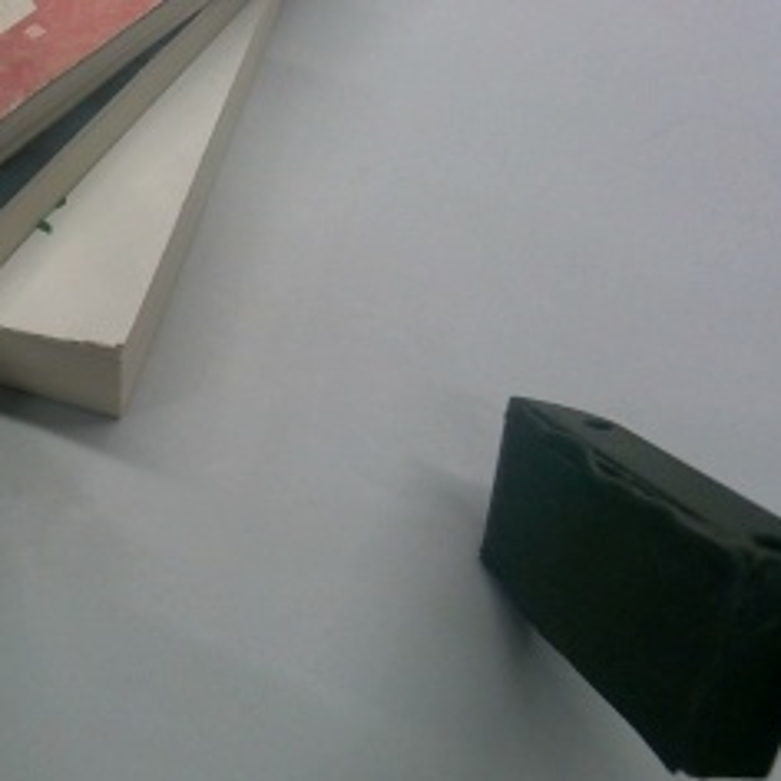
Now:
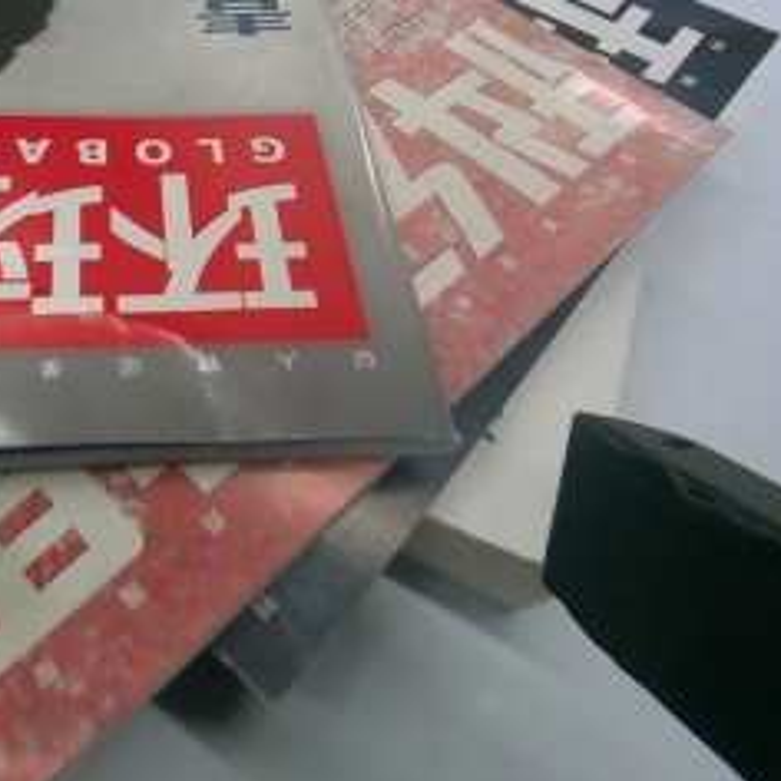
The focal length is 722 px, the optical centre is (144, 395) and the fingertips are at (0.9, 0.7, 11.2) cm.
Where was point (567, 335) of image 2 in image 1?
[155, 114]
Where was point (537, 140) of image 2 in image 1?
out of view
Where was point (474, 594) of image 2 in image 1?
[74, 407]
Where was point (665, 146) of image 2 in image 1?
out of view
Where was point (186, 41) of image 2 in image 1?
out of view
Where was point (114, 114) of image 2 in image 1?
out of view
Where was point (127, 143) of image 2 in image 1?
out of view
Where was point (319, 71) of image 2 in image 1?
out of view
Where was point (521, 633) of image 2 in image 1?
[124, 439]
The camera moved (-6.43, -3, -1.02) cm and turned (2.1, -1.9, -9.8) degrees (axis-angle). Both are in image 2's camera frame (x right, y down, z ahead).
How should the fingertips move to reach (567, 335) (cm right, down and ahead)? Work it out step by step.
In image 1: (155, 114)
Lens distortion: small
Without the rotation = (155, 114) rotated by (-2.1, 1.9, 9.8) degrees = (223, 151)
Disparity in x = 223 - 567 = -344 px
Pixels from centre = 223 - 144 = 79 px
Depth = (focal length * move right - pixels from centre * move ahead) / disparity = (722 * (-6.43) - 79 * (-1.02)) / (-344) = (-4642.46 - (-80.58)) / (-344) = -4561.88 / (-344) = 13.3 cm
Right of the camera = (x - centre x) * depth / focal length = (567 - 144) * 13.3 / 722 = 7.8 cm
Down from the camera = (y - centre y) * depth / focal length = (335 - 395) * 13.3 / 722 = -1.1 cm
From the fingertips = (right, down, depth) - fingertips = (7.8, -1.1, 13.3) - (0.9, 0.7, 11.2) = (6.9, -1.8, 2.1) cm
Between the fingers? no
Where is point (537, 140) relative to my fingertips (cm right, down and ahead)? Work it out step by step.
In image 1: out of view, so can't triangulate
Estimated depth ≈ 13.5 cm
Right of the camera = (x - centre x) * depth / focal length = (537 - 144) * 13.5 / 722 = 7.3 cm
Down from the camera = (y - centre y) * depth / focal length = (140 - 395) * 13.5 / 722 = -4.8 cm
From the fingertips = (right, down, depth) - fingertips = (7.3, -4.8, 13.5) - (0.9, 0.7, 11.2) = (6.4, -5.5, 2.3) cm
Between the fingers? no
